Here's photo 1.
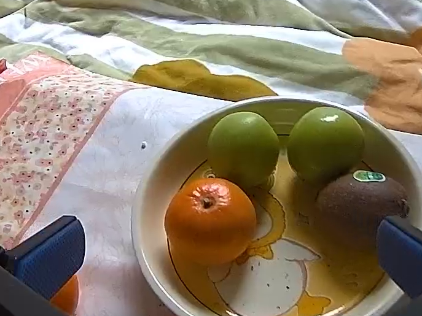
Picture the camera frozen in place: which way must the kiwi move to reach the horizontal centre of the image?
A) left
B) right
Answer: A
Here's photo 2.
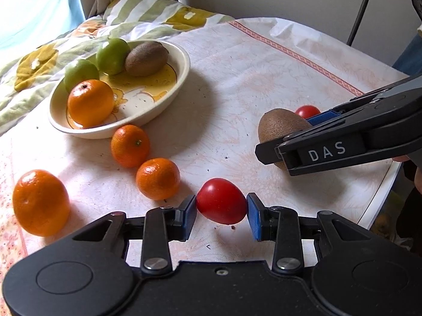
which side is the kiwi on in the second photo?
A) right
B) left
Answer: B
